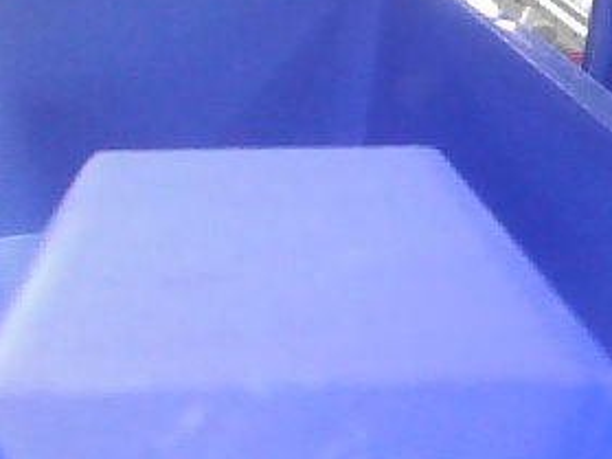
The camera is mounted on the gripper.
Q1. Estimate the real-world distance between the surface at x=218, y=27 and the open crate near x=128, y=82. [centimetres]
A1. Roughly 5.9cm.

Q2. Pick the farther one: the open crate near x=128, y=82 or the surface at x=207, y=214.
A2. The open crate near x=128, y=82.

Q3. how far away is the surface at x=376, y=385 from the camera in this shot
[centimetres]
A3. Roughly 7.2cm.

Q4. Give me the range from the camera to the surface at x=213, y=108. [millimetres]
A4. Roughly 621mm.

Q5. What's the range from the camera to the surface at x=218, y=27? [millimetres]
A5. Roughly 598mm.

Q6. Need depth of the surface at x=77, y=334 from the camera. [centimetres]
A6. Roughly 7.8cm.

